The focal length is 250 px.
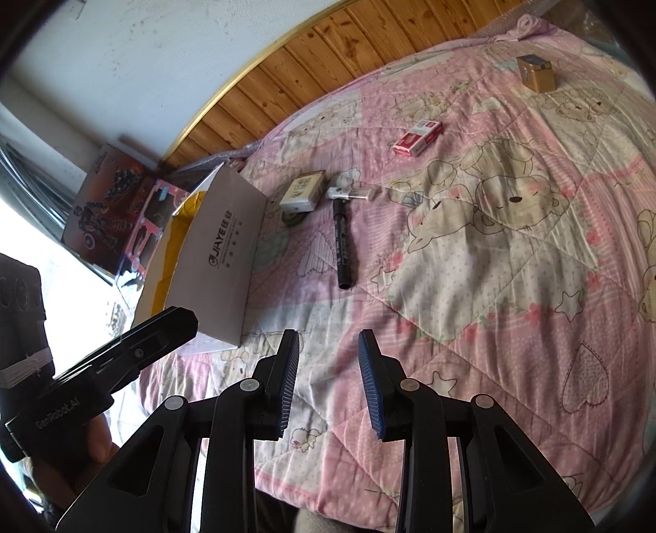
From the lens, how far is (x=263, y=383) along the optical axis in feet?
0.268

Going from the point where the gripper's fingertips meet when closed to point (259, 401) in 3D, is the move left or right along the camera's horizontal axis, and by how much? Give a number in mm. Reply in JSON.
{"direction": "left", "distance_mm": 23}

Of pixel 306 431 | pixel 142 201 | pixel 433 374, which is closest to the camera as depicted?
pixel 433 374

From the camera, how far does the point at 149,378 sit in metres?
0.506

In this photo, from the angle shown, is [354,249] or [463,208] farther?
[354,249]

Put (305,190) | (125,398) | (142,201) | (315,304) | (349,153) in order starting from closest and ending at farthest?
(315,304) → (305,190) → (349,153) → (125,398) → (142,201)

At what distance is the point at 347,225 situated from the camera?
12.36 inches

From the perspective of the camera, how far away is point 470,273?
19.0cm

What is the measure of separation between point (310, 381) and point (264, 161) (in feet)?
1.915

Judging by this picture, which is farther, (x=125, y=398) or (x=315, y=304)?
(x=125, y=398)

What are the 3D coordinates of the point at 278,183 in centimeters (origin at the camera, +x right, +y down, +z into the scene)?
(-9.7, -18.6, 50.2)

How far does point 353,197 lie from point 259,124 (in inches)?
21.65

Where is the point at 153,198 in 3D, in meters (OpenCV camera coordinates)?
(-0.642, -0.276, 0.760)

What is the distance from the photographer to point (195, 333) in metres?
0.127

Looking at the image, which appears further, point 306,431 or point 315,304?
point 315,304

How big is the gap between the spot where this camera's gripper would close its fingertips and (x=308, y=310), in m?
0.161

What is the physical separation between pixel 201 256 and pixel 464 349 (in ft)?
1.084

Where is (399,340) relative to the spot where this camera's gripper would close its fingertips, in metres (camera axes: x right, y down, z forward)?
(0.064, 0.023, 0.076)

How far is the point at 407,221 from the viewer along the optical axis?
0.259 m

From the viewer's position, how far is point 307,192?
0.354 meters

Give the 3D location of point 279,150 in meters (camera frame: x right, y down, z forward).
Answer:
(-0.118, -0.317, 0.600)

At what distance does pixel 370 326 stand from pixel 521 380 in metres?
0.140

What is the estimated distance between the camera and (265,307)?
34.0cm

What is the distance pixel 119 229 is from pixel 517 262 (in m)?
1.146

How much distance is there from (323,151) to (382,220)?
9.94 inches

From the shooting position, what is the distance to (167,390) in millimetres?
410

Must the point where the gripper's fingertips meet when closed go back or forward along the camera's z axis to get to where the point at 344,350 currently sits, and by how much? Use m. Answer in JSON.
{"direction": "forward", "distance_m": 0.094}
